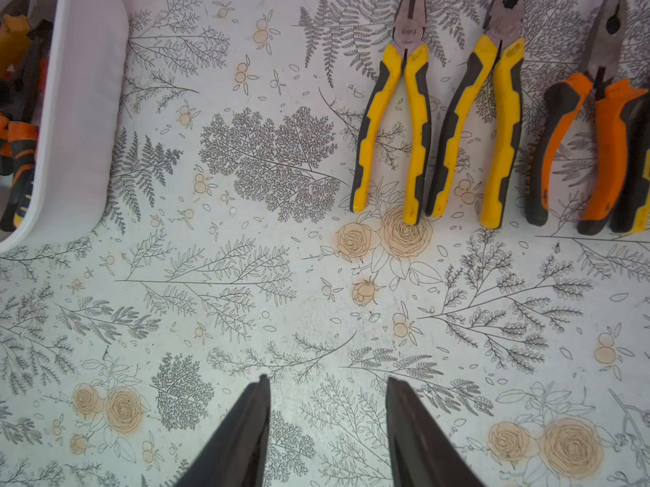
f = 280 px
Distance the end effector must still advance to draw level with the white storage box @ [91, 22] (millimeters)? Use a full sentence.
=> The remaining forward travel before the fingers are even with the white storage box is 201 millimeters.
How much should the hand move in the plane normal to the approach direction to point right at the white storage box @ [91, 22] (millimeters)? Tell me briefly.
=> It's 184 millimeters to the left and 135 millimeters up.
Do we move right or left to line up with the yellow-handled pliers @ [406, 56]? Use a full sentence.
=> For alignment with the yellow-handled pliers @ [406, 56], the direction of travel is right.
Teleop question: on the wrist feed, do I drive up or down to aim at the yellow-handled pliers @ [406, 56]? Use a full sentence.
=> Seen from the hand camera, aiming at the yellow-handled pliers @ [406, 56] calls for a shift up.
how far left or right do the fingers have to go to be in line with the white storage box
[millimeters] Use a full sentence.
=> The left-right offset of the white storage box with respect to the end effector is 184 millimeters to the left.
